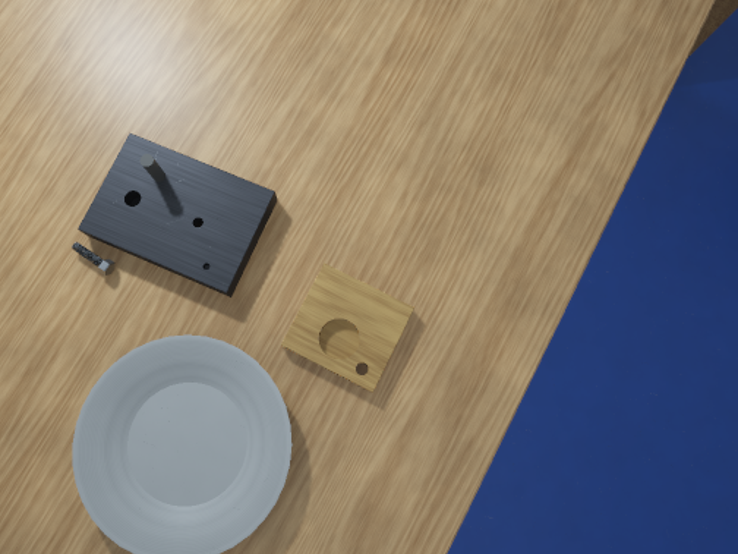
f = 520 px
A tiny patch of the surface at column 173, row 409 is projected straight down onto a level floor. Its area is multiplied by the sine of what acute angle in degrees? 90
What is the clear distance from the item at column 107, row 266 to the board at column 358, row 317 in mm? 162
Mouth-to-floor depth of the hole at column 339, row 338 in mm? 7
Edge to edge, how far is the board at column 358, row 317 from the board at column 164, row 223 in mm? 59
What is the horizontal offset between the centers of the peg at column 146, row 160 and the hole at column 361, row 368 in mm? 239
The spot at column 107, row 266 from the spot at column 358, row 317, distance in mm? 217
